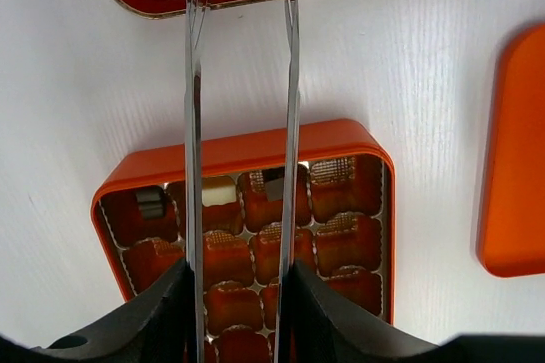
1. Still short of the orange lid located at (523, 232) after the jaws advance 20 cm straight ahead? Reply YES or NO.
NO
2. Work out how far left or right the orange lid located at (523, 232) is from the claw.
21.9 cm to the right
